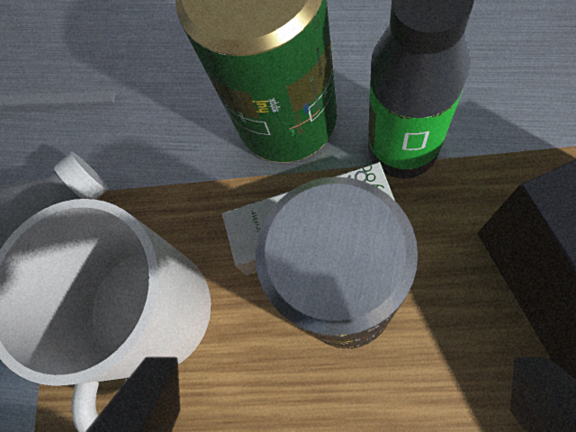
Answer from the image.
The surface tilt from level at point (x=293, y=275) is 0°.
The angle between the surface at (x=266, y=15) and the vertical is 90°.
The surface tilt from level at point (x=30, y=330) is 88°.
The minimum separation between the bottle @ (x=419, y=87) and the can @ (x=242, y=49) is 2.3cm.
